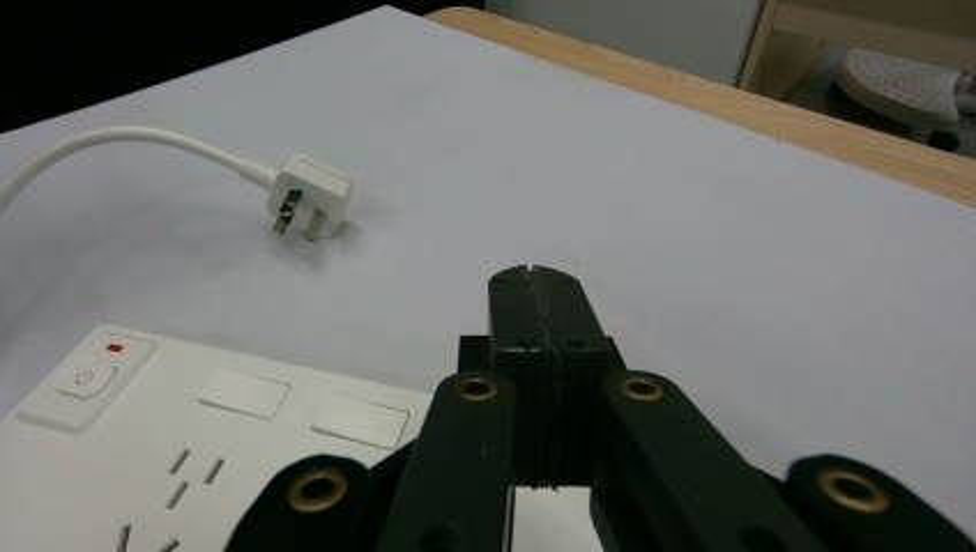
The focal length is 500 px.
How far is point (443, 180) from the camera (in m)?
0.30
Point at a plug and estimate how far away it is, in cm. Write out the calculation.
Pixel: (309, 196)
Edges: (271, 186), (343, 212)
Apparent span = √((343 − 271)² + (212 − 186)²) = 77 px
Real span ≈ 3.5 cm
Depth = focal length × real span ÷ apparent span = 500 × 3.5 ÷ 77 = 22.7 cm
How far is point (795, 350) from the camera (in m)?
0.20
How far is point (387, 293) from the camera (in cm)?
23.5
